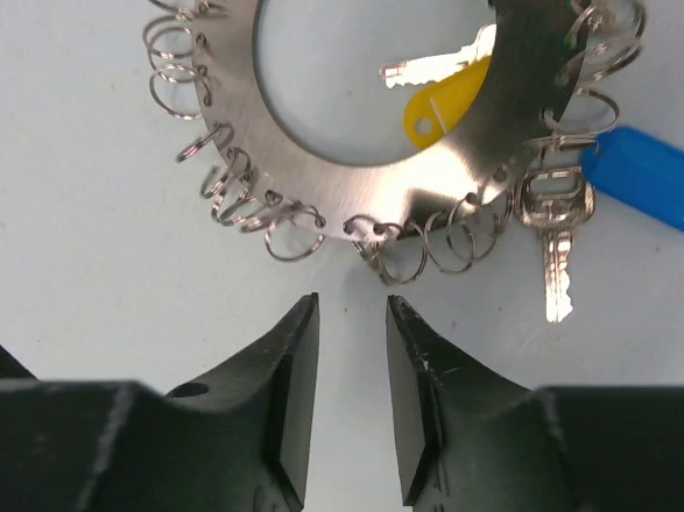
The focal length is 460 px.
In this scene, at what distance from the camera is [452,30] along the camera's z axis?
16.0 centimetres

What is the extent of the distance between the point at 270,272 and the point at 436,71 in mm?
102

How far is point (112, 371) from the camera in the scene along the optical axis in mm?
225

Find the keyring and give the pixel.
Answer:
(362,186)

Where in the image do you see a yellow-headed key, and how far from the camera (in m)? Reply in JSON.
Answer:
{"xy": [444, 105], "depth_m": 0.160}

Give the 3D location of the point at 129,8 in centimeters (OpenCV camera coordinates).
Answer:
(-9.0, -10.5, 19.4)

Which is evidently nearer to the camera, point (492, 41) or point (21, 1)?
point (492, 41)

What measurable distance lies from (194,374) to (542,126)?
178mm

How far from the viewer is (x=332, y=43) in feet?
0.566

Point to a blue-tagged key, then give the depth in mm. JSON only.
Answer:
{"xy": [658, 180], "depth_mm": 143}

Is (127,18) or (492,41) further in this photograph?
(127,18)

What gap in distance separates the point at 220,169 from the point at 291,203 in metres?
0.035

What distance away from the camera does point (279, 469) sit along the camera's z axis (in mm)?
73

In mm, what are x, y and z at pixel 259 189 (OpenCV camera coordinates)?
(-34, -28, 188)

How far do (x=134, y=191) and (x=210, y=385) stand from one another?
0.155m

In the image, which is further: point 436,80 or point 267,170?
point 267,170

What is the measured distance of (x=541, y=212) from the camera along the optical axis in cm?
15.8

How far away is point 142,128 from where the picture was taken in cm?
20.0

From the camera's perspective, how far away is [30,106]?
21.6 cm

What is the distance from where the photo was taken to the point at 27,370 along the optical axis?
24.5 cm
